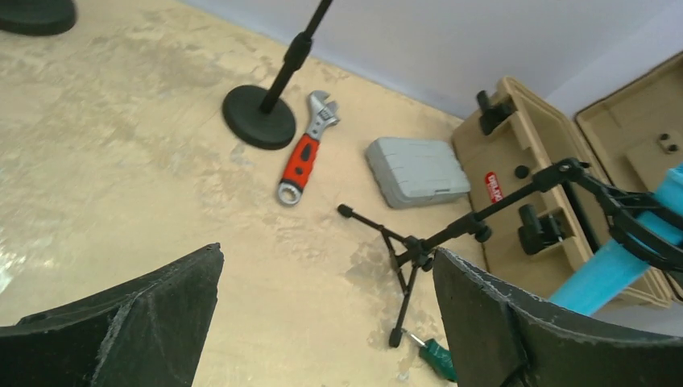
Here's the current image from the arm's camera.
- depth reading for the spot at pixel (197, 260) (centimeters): 12.0
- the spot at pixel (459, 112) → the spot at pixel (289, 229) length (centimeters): 66.5
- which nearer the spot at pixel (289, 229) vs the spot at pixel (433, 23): spot at pixel (289, 229)
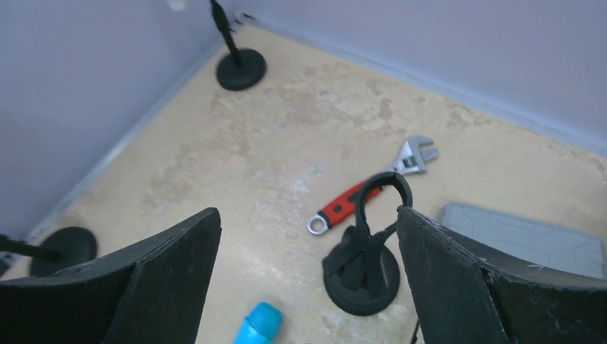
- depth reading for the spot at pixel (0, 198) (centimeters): 52.1
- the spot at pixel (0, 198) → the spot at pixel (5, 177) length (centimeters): 3.9
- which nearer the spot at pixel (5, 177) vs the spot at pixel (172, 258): spot at pixel (172, 258)
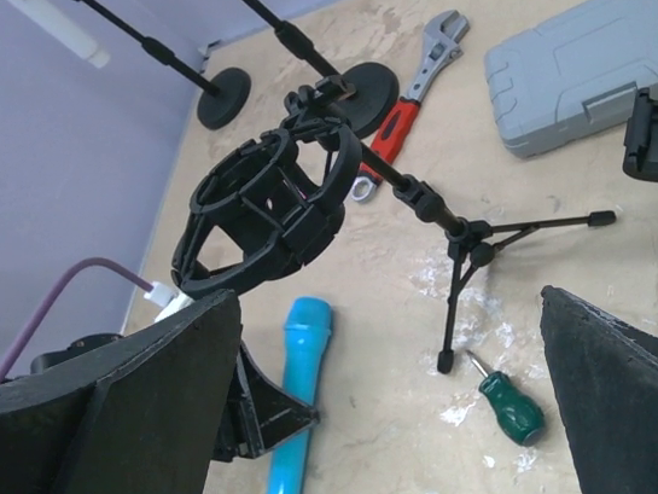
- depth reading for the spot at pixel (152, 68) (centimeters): 94.8
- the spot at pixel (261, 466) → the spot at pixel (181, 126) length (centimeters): 64.5
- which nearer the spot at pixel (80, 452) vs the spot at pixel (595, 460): spot at pixel (80, 452)
